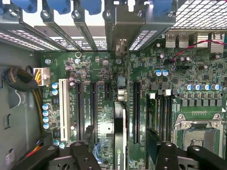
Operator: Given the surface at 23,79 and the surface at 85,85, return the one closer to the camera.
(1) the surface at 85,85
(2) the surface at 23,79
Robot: 2
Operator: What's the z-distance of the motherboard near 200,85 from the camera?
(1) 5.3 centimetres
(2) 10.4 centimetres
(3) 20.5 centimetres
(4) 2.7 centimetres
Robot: 3
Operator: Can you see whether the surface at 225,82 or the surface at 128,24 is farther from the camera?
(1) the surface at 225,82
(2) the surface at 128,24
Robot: 1
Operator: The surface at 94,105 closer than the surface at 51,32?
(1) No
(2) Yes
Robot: 1
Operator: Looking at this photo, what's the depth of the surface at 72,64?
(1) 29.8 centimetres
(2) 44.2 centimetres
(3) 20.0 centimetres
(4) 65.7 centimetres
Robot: 3
